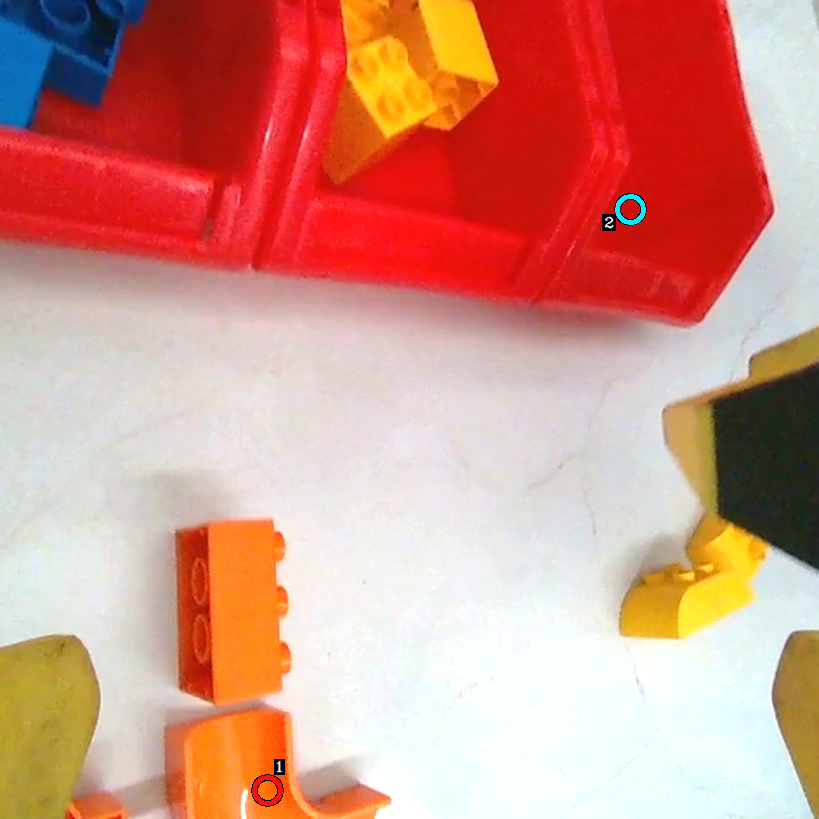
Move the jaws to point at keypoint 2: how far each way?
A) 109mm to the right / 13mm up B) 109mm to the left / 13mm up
A
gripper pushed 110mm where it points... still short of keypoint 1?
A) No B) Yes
A
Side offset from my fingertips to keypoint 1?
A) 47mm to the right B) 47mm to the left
B
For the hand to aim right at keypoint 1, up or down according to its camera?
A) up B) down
B
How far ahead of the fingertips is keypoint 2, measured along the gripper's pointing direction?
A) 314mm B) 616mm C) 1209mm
A
